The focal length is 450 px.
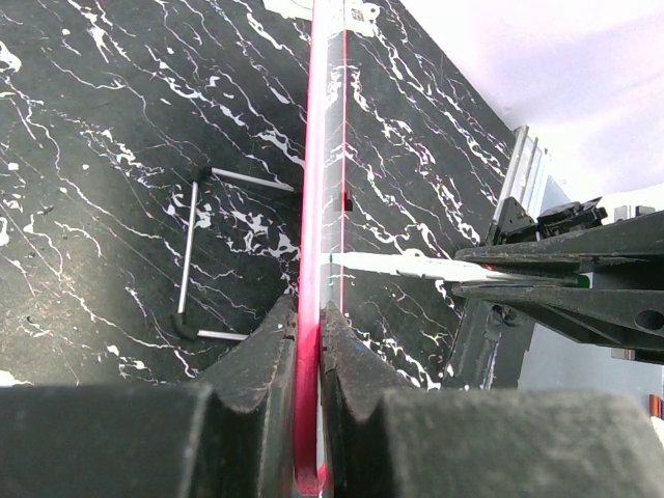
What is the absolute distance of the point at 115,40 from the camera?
395mm

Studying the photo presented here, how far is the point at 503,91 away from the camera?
2.568ft

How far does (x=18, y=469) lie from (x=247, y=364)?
0.190ft

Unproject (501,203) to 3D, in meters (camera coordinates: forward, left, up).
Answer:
(0.699, -0.260, 0.069)

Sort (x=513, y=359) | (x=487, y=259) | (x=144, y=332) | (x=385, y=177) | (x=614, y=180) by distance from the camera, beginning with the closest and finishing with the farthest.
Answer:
1. (x=487, y=259)
2. (x=144, y=332)
3. (x=385, y=177)
4. (x=513, y=359)
5. (x=614, y=180)

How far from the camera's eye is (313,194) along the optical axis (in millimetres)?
138

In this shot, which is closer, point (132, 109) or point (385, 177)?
point (132, 109)

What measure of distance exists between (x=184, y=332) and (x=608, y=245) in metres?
0.293

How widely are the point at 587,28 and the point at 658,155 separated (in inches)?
10.17

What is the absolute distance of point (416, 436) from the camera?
30mm

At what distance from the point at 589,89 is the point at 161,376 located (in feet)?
2.474

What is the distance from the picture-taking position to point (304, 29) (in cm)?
55.0

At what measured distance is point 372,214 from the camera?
523 millimetres

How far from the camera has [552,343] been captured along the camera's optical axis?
2.191ft

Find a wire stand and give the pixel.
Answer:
(188, 254)

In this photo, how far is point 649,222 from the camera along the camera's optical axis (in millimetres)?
184

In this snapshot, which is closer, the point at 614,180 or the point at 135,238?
the point at 135,238

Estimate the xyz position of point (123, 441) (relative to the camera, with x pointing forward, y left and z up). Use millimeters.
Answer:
(29, 14, -13)
